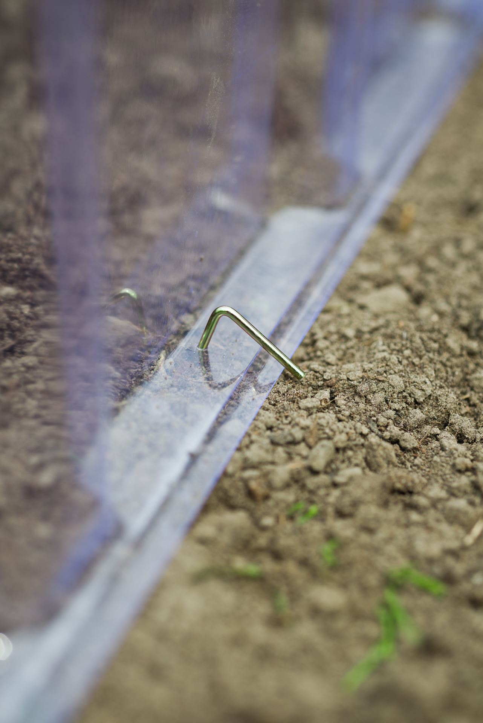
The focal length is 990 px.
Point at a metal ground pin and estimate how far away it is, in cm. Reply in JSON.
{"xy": [250, 333], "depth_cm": 46.0}
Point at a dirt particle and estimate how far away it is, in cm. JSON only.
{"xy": [385, 299], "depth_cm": 52.3}
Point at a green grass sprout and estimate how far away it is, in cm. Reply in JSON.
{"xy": [392, 622], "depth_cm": 36.7}
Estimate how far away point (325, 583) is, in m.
0.38
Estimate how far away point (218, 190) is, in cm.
50.7
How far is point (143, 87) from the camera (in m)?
0.54
